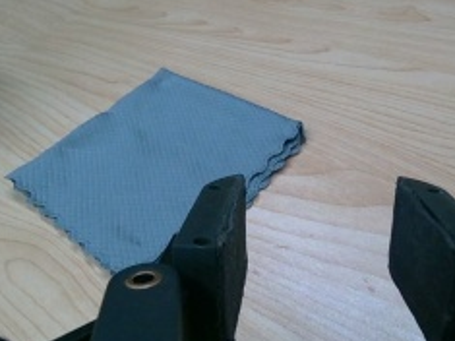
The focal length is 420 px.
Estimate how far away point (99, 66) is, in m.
0.320
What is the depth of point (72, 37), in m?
0.364
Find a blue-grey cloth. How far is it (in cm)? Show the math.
Location: (117, 181)
Edges: (66, 231), (252, 104)
Size in the image = sqrt((252 - 66)**2 + (231 - 104)**2) = 225 px
True size ~ 11.9 cm
Distance = focal length * true size / size in the image = 420 * 11.9 / 225 = 22.2 cm
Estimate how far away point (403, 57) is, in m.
0.271
